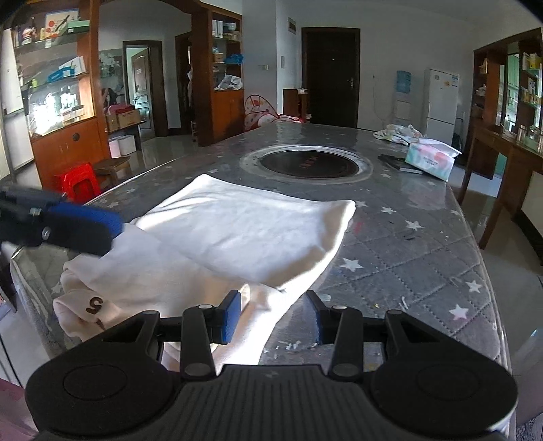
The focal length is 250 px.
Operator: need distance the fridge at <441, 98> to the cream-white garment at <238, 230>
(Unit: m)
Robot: 4.054 m.
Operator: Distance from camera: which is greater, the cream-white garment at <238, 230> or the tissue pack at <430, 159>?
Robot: The tissue pack.
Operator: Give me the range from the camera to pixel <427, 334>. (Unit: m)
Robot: 0.065 m.
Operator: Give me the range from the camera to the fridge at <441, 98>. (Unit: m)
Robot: 2.697 m.
